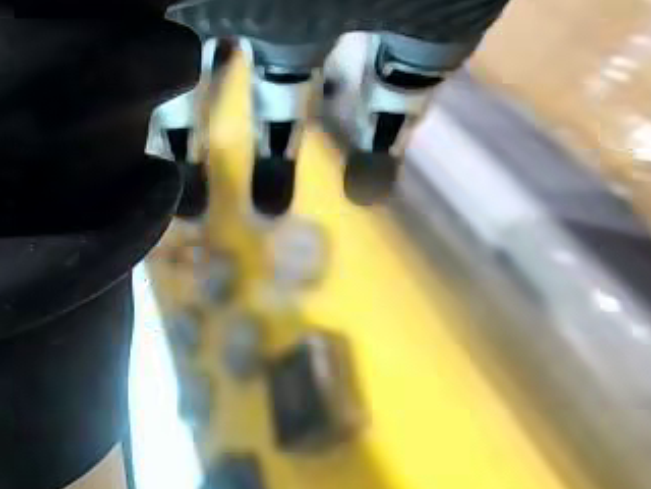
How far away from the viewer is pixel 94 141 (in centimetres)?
5.9

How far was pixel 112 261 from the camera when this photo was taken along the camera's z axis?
0.064 m

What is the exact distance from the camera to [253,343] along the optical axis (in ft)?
2.354

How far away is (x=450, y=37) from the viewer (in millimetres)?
118

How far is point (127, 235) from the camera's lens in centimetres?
6.5

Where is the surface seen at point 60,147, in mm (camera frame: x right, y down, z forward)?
(-25, -9, 56)

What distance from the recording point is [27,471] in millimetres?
73

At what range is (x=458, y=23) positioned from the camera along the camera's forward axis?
11.3 centimetres

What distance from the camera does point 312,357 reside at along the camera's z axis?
0.656 m

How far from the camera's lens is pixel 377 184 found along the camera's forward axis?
17.2 cm

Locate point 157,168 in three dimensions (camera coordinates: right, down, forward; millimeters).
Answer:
(-20, -9, 71)
